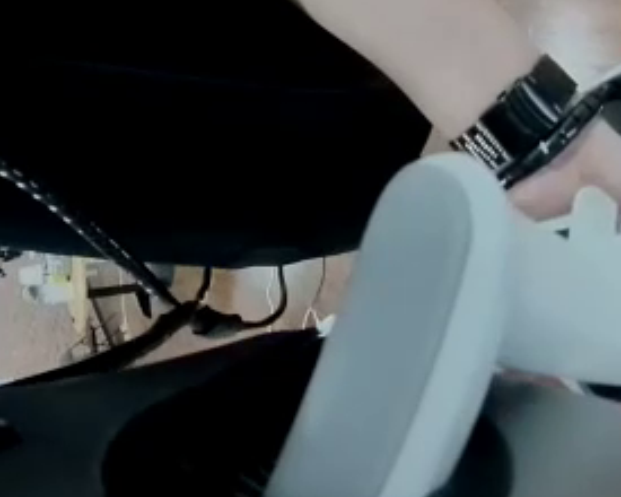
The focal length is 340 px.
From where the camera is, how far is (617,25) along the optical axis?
614 millimetres

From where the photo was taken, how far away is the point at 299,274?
1687mm

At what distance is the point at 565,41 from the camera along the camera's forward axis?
0.73m

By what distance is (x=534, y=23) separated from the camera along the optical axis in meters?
0.77
